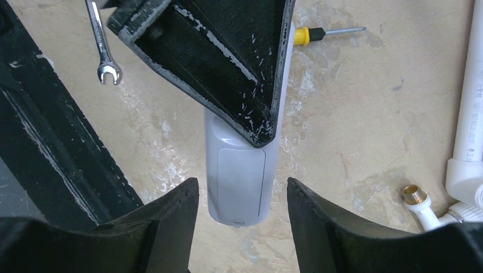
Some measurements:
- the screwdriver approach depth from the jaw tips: 17.7 centimetres.
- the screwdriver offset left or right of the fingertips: Right 6.8 centimetres.
